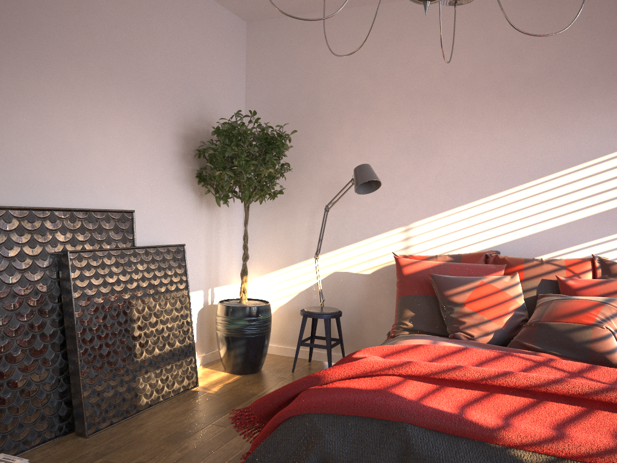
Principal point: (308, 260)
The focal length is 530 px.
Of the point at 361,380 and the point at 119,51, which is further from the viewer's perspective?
the point at 119,51

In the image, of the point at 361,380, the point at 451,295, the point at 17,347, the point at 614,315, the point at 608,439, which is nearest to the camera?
the point at 608,439

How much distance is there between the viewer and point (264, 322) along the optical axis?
410 cm

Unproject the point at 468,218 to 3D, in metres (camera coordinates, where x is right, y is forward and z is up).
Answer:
(1.21, 4.02, 0.32)

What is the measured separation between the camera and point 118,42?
3325 mm

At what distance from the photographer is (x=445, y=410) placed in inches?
79.6

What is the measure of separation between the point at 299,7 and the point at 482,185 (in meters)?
2.05

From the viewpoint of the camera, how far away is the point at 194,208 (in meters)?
4.14

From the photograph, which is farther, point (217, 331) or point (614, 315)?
point (217, 331)

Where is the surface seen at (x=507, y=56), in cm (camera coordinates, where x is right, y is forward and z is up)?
(143, 384, 147)

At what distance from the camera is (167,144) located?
381 centimetres

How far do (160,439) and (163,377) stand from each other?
0.65 meters

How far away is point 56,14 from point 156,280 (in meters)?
1.63

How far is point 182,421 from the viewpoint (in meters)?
3.16

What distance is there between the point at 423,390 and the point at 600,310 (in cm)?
134

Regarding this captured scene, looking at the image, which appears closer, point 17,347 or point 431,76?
point 17,347

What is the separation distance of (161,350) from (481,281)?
6.94 ft

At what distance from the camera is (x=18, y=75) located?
2.72 meters

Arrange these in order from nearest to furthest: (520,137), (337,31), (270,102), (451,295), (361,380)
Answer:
(361,380)
(451,295)
(520,137)
(337,31)
(270,102)

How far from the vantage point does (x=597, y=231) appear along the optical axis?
3681 millimetres

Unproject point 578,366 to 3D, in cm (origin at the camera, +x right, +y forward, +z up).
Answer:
(116, 230, -45)

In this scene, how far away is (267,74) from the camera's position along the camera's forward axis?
15.2 feet

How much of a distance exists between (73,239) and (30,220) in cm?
29
